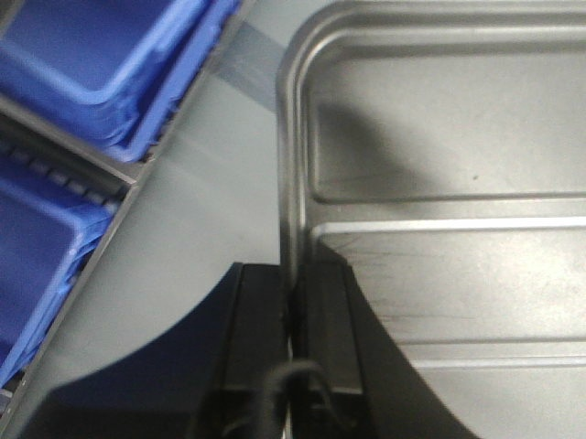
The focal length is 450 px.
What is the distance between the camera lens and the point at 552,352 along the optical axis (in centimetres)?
13.4

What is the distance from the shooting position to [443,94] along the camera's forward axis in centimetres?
12.4

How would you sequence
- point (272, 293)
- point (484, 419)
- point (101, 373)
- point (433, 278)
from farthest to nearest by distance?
point (484, 419), point (433, 278), point (272, 293), point (101, 373)

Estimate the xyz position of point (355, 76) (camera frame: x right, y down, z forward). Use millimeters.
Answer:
(19, -32, 120)

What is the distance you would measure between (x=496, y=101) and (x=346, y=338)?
0.084m

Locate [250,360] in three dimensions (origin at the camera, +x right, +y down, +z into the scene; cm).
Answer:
(-0.5, 2.6, 7.3)

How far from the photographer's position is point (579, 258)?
0.429ft

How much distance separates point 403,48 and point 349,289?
0.064m

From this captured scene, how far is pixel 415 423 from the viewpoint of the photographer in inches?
2.21

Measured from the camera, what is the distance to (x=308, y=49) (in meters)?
0.113

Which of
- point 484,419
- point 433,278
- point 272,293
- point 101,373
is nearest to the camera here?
point 101,373

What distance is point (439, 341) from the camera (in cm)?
13.2

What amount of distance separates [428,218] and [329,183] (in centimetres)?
3.0

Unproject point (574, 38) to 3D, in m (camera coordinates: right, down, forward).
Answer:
(0.076, -0.042, 0.118)

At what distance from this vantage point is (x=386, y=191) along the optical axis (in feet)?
0.413

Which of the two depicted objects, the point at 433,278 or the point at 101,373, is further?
the point at 433,278

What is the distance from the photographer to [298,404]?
8.0cm

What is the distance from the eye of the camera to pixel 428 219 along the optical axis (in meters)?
0.127

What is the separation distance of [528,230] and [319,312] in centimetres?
7.8

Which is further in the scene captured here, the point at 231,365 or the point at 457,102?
the point at 457,102

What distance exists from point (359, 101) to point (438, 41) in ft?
0.079

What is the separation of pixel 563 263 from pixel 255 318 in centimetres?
9.7

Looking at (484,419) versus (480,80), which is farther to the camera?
(484,419)
